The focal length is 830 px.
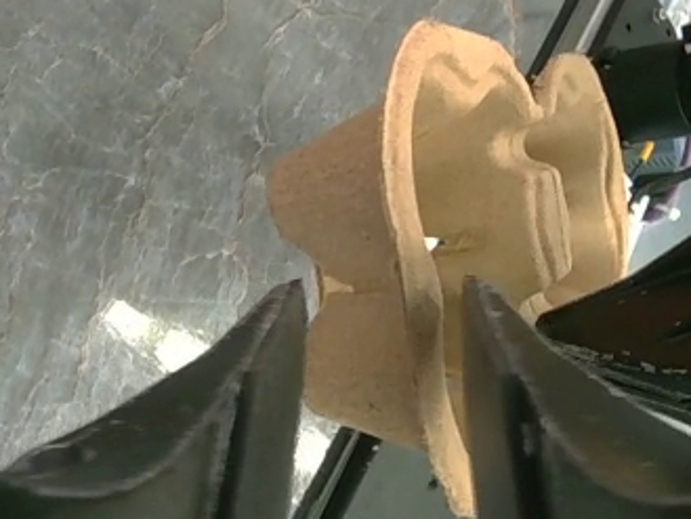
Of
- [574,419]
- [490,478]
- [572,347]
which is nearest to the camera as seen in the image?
[574,419]

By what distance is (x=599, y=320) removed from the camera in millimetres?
220

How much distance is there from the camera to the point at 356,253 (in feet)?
0.558

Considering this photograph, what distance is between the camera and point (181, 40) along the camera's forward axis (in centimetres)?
34.5

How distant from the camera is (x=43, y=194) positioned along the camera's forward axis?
30.9cm

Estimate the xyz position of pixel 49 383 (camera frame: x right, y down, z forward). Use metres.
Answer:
(-0.109, 0.045, 0.312)

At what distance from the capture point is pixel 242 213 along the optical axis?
0.365m

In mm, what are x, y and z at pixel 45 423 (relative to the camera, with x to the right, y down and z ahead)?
(-110, 59, 312)

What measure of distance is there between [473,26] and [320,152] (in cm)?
32.0

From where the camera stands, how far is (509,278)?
22.7cm

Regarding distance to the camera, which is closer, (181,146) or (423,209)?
(423,209)

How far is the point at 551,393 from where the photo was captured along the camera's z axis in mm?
91

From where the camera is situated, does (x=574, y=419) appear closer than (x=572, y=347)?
Yes

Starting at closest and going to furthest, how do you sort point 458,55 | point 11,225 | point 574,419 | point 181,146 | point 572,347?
point 574,419 → point 458,55 → point 572,347 → point 11,225 → point 181,146

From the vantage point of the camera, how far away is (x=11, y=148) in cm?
30.2

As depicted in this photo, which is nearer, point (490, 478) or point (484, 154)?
point (490, 478)

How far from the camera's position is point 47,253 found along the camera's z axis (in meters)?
0.311

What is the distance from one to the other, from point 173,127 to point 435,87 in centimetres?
19.3

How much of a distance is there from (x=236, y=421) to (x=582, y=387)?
0.128 feet

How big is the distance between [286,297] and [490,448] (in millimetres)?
43

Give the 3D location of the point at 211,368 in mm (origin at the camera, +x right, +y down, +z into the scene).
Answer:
(-16, 13, 103)

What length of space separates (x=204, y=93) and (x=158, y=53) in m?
0.026
